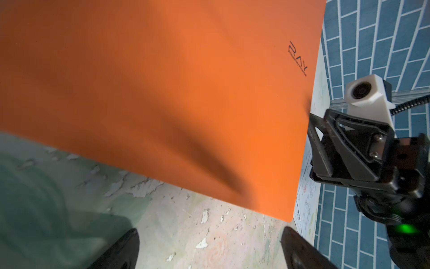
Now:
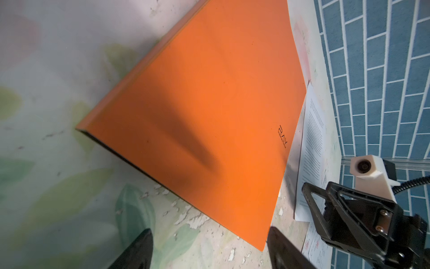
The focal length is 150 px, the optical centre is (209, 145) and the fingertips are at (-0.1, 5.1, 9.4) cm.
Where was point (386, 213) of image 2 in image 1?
[380, 138]
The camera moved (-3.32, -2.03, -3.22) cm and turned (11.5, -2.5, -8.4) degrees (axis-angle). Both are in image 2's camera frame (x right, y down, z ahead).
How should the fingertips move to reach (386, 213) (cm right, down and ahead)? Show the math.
In image 1: (380, 138)
Lens distortion: small, but non-square pixels can throw off triangulation
Depth: about 16.3 cm
Right of the camera: about 19.4 cm
Down from the camera: about 6.9 cm
From the fingertips = (right, down, depth) - fingertips = (19.4, 6.9, 16.3) - (-0.1, 5.1, 9.4) = (19.5, 1.8, 6.9) cm
Between the fingers? no
